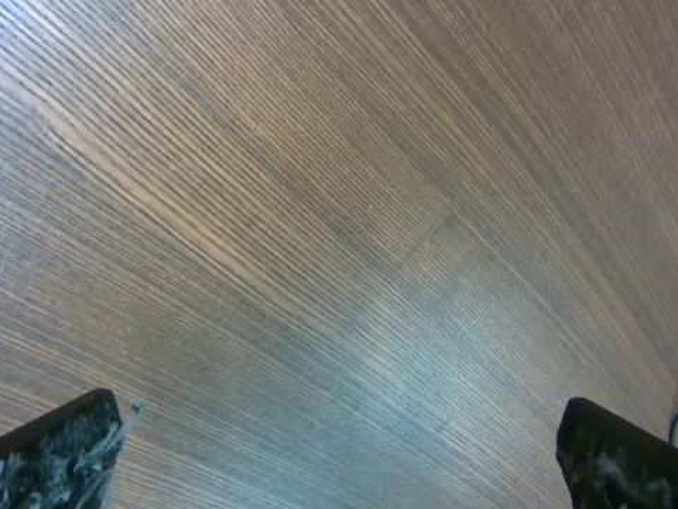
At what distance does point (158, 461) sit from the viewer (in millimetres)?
223

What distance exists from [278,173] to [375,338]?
10.4 centimetres

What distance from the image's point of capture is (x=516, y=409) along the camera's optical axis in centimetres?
30.7

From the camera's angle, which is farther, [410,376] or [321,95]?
[410,376]

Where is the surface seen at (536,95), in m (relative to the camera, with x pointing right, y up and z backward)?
(0.106, 0.085, -0.243)

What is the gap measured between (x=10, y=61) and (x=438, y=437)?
285 millimetres

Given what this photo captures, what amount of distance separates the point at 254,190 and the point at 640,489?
171 mm

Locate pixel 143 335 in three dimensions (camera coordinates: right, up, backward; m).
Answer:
(-0.087, -0.036, -0.204)

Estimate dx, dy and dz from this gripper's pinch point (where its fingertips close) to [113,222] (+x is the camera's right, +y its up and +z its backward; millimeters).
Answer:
(-92, 47, -92)

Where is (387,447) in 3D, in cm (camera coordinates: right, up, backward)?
(2.9, -11.6, -27.4)

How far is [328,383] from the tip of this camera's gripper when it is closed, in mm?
155

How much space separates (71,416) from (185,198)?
0.418 ft

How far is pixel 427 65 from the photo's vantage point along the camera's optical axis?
216 millimetres

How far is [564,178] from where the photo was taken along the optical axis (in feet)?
0.872

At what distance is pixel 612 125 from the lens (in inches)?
10.55

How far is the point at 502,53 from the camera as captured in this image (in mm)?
229

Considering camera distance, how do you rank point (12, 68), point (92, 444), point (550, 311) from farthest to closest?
point (550, 311)
point (12, 68)
point (92, 444)

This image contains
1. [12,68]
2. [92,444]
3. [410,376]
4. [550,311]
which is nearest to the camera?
[92,444]

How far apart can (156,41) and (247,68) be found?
3.6 centimetres

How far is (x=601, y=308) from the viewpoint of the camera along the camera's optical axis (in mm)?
310

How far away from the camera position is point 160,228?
19.4 centimetres

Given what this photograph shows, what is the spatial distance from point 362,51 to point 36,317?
177 mm

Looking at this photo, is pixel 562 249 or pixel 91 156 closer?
pixel 91 156

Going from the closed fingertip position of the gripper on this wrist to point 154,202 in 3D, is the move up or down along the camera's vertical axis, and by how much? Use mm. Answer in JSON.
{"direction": "up", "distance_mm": 55}

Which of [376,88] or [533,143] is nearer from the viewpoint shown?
[376,88]

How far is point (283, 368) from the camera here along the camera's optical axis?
0.233 metres

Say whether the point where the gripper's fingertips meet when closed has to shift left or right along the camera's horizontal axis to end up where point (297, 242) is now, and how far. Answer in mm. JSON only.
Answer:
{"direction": "left", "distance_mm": 20}
